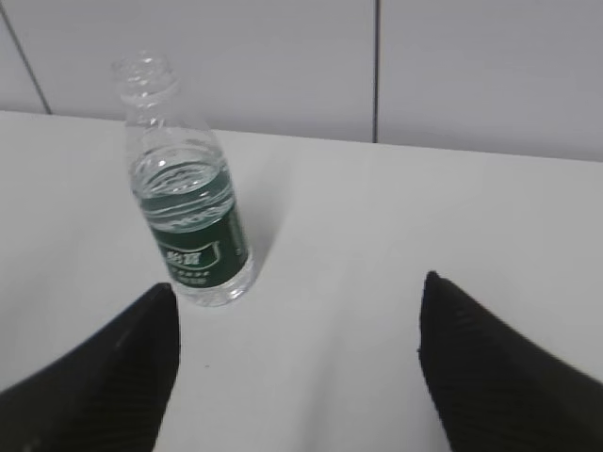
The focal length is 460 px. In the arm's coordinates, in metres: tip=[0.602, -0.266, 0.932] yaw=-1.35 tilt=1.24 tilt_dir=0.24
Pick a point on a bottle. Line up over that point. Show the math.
Bottle: pixel (187, 201)
Spot straight below the gripper: below the image
Offset right in the image ~ -0.064 m
Offset up in the image ~ 0.128 m
Image right, in the arm's axes = (cos(yaw), sin(yaw)) = (cos(-1.35), sin(-1.35)) = (0.219, -0.976)
Image up, in the arm's axes = (-sin(yaw), cos(yaw)) = (0.976, 0.219)
Move = offset right * image right + offset up * image up = -0.064 * (0.219, -0.976) + 0.128 * (0.976, 0.219) = (0.111, 0.090) m
Target = tip + move = (0.602, -0.266) + (0.111, 0.090) = (0.713, -0.176) m
Distance to move = sqrt(0.111**2 + 0.090**2) = 0.143 m
Lined up before the move (within 0.02 m)? 0.143 >= 0.02, so no
